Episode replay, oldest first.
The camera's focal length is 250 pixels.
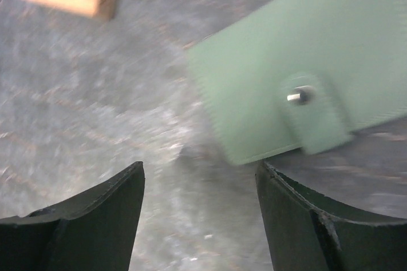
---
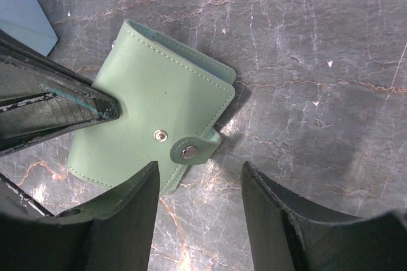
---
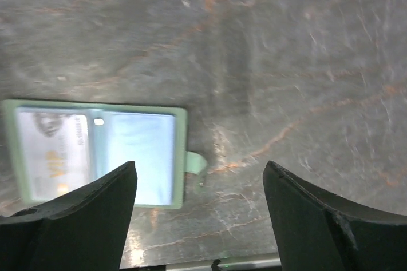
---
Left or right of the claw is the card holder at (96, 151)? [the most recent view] For the card holder at (96, 151), it's left.
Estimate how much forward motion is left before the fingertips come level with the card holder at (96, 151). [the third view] 0.052 meters.
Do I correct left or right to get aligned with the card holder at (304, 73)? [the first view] Confirmed: right.
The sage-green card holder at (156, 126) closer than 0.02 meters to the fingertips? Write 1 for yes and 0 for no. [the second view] 0
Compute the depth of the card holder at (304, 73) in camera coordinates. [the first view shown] About 0.136 meters from the camera.
